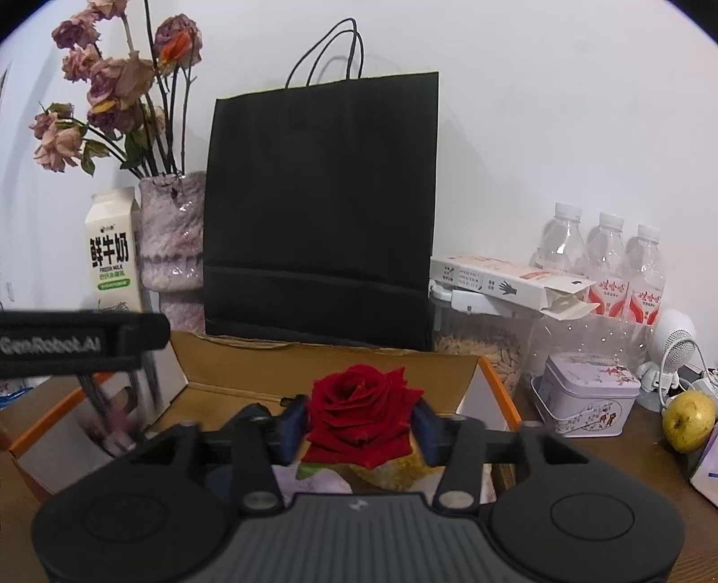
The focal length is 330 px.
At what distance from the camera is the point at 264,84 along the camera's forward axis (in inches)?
14.33

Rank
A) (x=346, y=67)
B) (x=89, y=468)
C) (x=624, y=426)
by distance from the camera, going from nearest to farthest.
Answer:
(x=89, y=468), (x=624, y=426), (x=346, y=67)

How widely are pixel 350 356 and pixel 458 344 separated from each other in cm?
10.8

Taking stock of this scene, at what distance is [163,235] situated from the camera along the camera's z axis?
0.34 m

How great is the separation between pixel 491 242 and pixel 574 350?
0.534 feet

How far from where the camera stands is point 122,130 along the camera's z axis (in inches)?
10.09

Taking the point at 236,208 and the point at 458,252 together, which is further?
the point at 458,252

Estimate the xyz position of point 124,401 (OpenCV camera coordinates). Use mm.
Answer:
(-209, 69, 237)

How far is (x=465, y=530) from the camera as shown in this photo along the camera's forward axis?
0.153ft

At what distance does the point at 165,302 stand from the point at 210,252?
0.11m

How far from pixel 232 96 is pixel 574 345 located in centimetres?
56.5

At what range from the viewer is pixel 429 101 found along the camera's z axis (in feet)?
0.76

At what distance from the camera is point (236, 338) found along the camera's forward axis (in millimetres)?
312

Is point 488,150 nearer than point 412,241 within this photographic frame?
No

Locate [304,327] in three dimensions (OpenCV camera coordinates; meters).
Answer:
(-0.057, 0.004, 0.341)

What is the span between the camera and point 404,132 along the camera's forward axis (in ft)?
0.82

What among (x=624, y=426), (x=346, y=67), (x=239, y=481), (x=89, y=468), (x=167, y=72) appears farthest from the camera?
(x=346, y=67)

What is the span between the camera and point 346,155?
0.900ft

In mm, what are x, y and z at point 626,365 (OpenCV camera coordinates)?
(340, 54, 323)

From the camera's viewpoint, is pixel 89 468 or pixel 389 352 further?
pixel 389 352

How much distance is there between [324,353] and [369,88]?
248 mm

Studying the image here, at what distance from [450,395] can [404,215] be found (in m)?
0.17

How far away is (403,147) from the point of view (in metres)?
0.25
